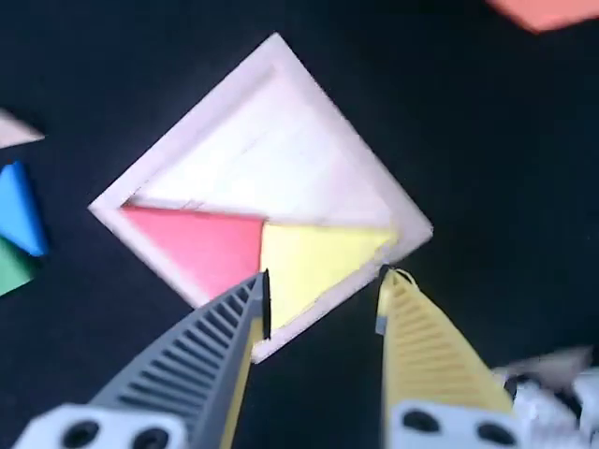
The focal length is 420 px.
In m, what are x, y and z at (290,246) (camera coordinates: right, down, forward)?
(-0.004, 0.011, 0.205)

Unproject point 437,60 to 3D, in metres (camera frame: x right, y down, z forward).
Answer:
(0.056, -0.067, 0.172)

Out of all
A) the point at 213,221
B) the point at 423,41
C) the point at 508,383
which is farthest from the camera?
the point at 508,383

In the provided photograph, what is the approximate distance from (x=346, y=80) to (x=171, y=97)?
2.94 inches

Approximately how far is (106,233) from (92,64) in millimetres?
78

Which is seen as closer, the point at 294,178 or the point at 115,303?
the point at 294,178

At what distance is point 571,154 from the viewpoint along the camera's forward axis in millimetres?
186

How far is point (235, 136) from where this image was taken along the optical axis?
7.30 inches

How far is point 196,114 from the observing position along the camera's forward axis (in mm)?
183

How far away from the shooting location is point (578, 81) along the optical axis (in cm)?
17.3

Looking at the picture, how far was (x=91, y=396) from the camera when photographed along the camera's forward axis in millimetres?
249

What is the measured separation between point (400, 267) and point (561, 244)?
0.08 meters

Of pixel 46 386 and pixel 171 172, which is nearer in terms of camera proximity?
pixel 171 172

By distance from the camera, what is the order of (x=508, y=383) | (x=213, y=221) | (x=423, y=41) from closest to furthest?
(x=423, y=41)
(x=213, y=221)
(x=508, y=383)

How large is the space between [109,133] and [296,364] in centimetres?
15.2

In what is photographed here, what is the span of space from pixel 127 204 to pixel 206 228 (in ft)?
0.12

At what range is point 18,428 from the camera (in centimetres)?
26.1

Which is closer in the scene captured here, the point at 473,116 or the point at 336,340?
the point at 473,116

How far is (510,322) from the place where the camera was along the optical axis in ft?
0.73

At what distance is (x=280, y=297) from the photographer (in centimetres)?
21.7

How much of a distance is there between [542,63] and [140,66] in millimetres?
164

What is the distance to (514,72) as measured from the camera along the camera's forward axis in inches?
6.78

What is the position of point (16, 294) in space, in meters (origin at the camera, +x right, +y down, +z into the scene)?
(-0.149, 0.036, 0.223)
